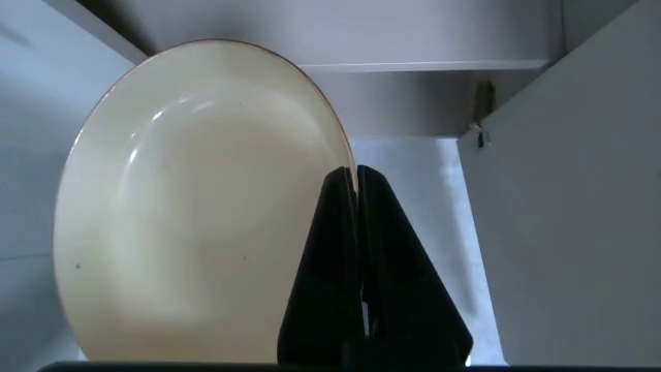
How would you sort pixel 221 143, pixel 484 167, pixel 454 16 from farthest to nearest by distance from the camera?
1. pixel 484 167
2. pixel 454 16
3. pixel 221 143

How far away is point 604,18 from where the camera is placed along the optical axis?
0.289 m

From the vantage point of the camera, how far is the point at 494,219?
545mm

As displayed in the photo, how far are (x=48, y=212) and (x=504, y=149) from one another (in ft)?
2.778

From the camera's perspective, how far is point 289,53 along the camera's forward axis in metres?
0.393

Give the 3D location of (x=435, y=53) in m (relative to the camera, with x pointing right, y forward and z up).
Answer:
(0.119, 0.378, 0.148)

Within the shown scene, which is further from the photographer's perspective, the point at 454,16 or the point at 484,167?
the point at 484,167

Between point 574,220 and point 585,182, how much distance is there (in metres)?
0.046

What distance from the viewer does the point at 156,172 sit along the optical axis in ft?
0.882

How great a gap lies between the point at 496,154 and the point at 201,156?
1.383 feet

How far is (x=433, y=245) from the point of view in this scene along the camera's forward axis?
75.4cm

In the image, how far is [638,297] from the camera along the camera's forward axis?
0.284 metres

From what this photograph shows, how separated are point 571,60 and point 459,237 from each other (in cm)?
49.5

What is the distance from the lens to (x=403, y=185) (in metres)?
0.766

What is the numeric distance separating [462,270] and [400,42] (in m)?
0.550

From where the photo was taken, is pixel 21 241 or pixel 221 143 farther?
pixel 21 241

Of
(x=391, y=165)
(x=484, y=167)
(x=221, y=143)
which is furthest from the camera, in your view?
(x=391, y=165)

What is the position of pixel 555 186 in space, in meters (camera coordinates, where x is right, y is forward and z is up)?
(0.250, 0.372, -0.002)

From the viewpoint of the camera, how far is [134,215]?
268mm

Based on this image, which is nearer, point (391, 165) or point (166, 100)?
point (166, 100)

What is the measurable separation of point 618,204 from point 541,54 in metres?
0.169

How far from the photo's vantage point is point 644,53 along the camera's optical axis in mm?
250

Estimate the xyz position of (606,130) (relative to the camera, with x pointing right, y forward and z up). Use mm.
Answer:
(241, 292, 47)
